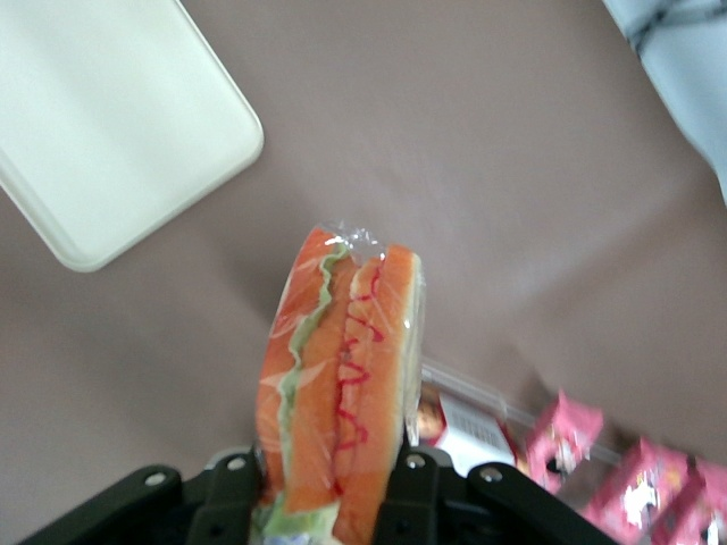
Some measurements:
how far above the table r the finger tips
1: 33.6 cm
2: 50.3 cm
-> 1
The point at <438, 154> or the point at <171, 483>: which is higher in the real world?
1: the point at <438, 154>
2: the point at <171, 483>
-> 2
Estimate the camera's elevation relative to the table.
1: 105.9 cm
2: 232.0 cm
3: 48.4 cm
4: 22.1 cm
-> 3
